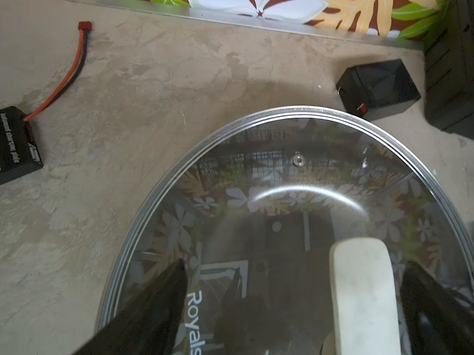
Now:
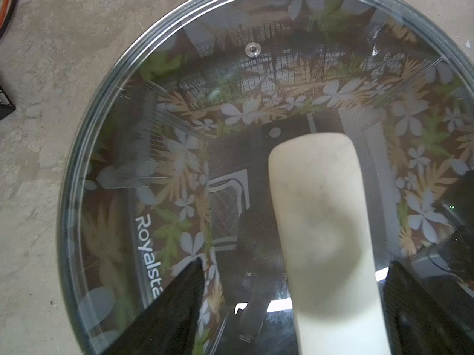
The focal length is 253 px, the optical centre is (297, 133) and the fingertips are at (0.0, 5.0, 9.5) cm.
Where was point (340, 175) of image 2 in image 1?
[380, 272]
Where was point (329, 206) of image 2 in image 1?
[373, 296]
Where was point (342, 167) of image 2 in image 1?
[382, 266]
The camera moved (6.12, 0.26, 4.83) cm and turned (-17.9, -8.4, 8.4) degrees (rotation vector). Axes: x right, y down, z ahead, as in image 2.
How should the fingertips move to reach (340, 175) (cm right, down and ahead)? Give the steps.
Match in image 1: (380, 272)
Lens distortion: small
Without the rotation = (380, 272) rotated by (17.9, 8.4, -8.4) degrees = (426, 172)
Disparity in x = 426 − 340 = 86 px
Pixels from centre = 426 − 297 = 129 px
Depth = (focal length × move right − pixels from centre × move ahead) / disparity = (253 × 6.12 − 129 × 4.83) / 86 = (1548.36 − 623.07) / 86 = 925.29 / 86 = 10.8 cm
Right of the camera = (x − centre x) × depth / focal length = (340 − 297) × 10.8 / 253 = 1.8 cm
Down from the camera = (y − centre y) × depth / focal length = (175 − 133) × 10.8 / 253 = 1.8 cm
Offset = (right, down, depth) − fingertips = (1.8, 1.8, 10.8) − (0.0, 5.0, 9.5) = (1.8, -3.2, 1.3) cm
Would closing now pinch that exact spot? no
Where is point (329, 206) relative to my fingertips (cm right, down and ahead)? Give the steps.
Match in image 1: (373, 296)
Lens distortion: small
Without the rotation = (373, 296) rotated by (17.9, 8.4, -8.4) degrees = (419, 193)
Disparity in x = 419 − 329 = 90 px
Pixels from centre = 419 − 297 = 122 px
Depth = (focal length × move right − pixels from centre × move ahead) / disparity = (253 × 6.12 − 122 × 4.83) / 90 = (1548.36 − 589.26) / 90 = 959.1 / 90 = 10.7 cm
Right of the camera ≈ 1.4 cm
Down from the camera ≈ 2.9 cm
Offset = (right, down, depth) − fingertips = (1.4, 2.9, 10.7) − (0.0, 5.0, 9.5) = (1.4, -2.1, 1.2) cm
Would closing now pinch that exact spot? no
